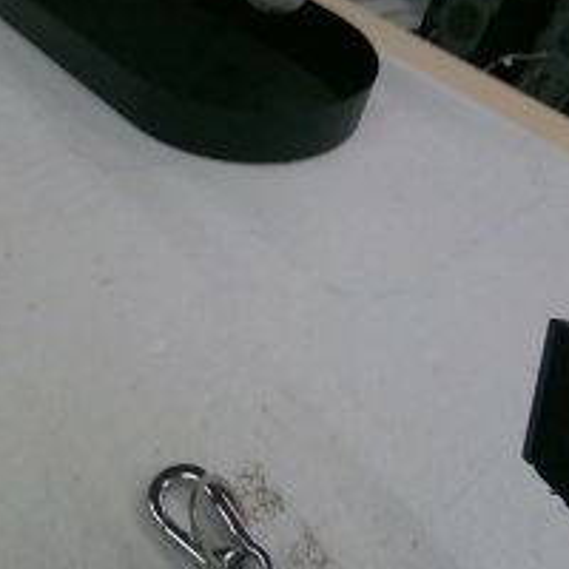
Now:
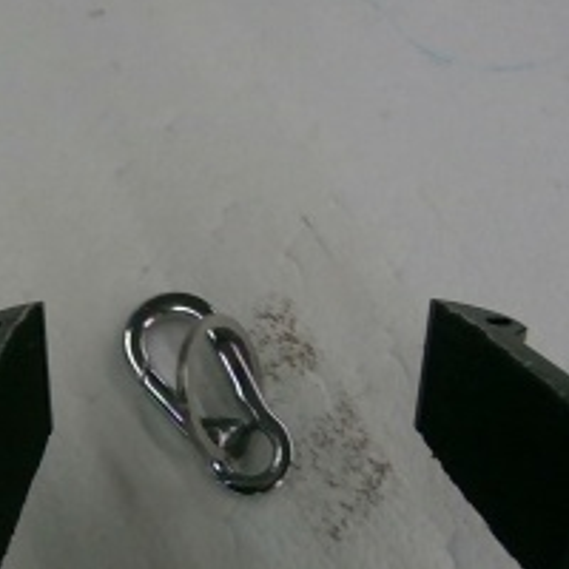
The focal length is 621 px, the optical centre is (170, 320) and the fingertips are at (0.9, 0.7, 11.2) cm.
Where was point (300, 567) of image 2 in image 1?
out of view
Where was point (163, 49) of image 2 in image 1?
[153, 302]
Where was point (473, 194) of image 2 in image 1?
[376, 380]
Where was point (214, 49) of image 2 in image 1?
[188, 299]
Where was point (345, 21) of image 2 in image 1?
[273, 273]
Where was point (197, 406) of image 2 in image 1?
[205, 540]
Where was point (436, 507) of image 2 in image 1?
out of view
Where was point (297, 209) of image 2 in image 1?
[256, 400]
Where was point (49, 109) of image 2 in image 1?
[80, 347]
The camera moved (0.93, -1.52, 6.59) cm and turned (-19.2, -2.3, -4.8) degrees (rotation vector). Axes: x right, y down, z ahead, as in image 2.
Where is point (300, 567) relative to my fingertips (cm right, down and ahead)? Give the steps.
In image 1: out of view, so can't triangulate
Estimated depth ≈ 12.6 cm
Right of the camera = (x - centre x) * depth / focal length = (300 - 170) * 12.6 / 621 = 2.6 cm
Down from the camera = (y - centre y) * depth / focal length = (567 - 320) * 12.6 / 621 = 5.0 cm
From the fingertips = (right, down, depth) - fingertips = (2.6, 5.0, 12.6) - (0.9, 0.7, 11.2) = (1.7, 4.3, 1.4) cm
If I closed now, would that point be between the fingertips? no
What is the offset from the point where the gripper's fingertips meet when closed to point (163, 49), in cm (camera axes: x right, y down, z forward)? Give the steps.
In image 1: (153, 302)
Lens distortion: small
Corrected for the turn = (153, 302) rotated by (19.2, 2.3, 4.8) degrees = (189, 83)
Parallax in y = 83 - 49 = 34 px
Pixels from centre = 83 - 320 = -237 px
Depth = (focal length * move down - pixels from centre * move ahead) / parallax = (621 * (-1.52) - (-237) * 6.59) / 34 = (-943.92 - (-1561.83)) / 34 = 617.91 / 34 = 18.2 cm
Right of the camera = (x - centre x) * depth / focal length = (163 - 170) * 18.2 / 621 = -0.2 cm
Down from the camera = (y - centre y) * depth / focal length = (49 - 320) * 18.2 / 621 = -7.9 cm
From the fingertips = (right, down, depth) - fingertips = (-0.2, -7.9, 18.2) - (0.9, 0.7, 11.2) = (-1.1, -8.6, 7.0) cm
If I closed now, would that point be between the fingertips? no
